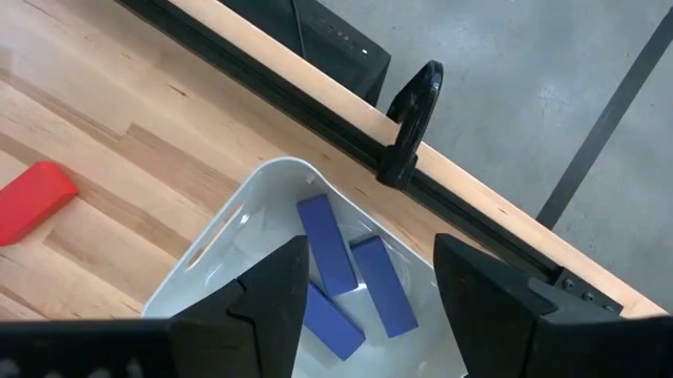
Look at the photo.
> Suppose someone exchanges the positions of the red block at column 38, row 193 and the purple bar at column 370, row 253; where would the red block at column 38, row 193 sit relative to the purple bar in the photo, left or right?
right
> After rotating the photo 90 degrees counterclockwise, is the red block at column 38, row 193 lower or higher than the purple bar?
lower
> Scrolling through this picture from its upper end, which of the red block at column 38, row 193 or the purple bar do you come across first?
the red block
